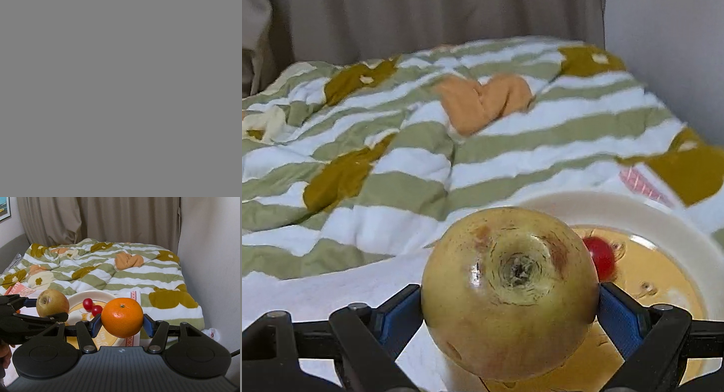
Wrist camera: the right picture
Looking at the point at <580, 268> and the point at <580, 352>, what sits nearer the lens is the point at <580, 268>.
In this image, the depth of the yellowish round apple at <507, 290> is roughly 116 mm.
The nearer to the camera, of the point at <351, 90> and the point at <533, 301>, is the point at <533, 301>.
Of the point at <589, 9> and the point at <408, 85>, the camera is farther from the point at <589, 9>.
